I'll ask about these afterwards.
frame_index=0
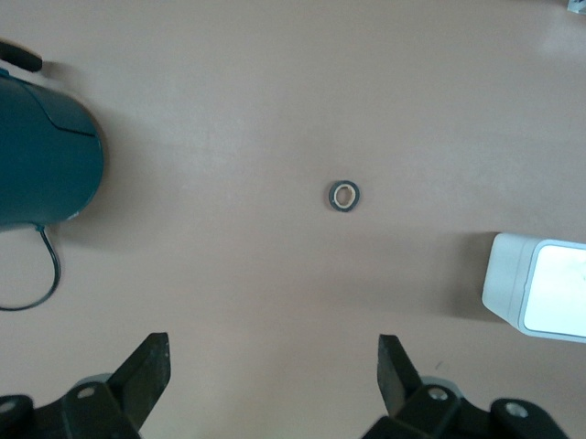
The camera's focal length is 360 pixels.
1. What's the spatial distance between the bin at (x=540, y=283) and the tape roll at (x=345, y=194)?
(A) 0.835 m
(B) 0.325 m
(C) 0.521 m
B
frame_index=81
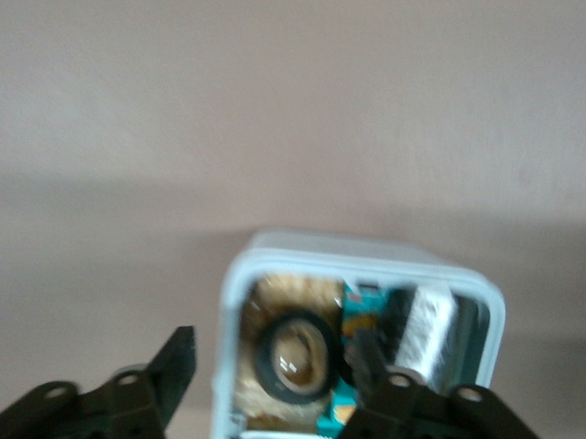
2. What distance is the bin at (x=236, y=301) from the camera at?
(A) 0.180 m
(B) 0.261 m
A
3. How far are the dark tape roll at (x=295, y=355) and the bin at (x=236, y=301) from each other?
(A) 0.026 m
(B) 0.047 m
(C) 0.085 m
B
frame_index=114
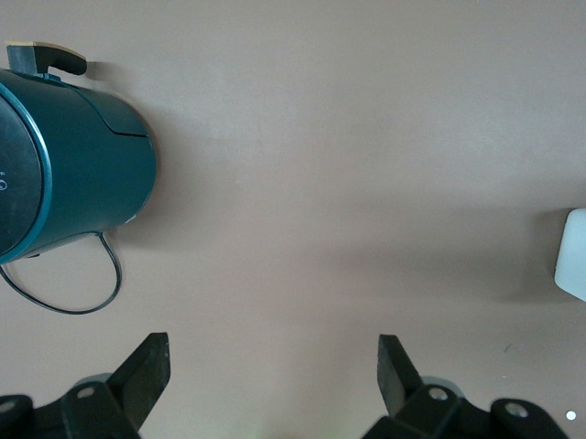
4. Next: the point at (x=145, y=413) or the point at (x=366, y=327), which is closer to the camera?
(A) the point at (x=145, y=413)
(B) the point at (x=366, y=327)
A
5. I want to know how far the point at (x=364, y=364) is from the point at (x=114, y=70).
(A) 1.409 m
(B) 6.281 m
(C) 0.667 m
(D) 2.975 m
C
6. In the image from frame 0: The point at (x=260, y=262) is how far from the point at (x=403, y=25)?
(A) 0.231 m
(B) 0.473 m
B
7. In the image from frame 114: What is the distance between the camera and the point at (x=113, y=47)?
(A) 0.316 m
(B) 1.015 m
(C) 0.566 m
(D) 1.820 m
C
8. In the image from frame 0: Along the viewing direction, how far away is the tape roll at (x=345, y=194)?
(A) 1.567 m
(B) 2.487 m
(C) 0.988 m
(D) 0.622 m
D
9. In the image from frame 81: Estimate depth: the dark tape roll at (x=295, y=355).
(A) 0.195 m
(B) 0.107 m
A
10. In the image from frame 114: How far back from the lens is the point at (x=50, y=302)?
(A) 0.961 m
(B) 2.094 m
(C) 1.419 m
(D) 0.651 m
D
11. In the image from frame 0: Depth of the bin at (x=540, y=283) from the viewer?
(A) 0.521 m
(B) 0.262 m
A
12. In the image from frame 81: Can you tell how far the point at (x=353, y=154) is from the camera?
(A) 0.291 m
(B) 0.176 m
A
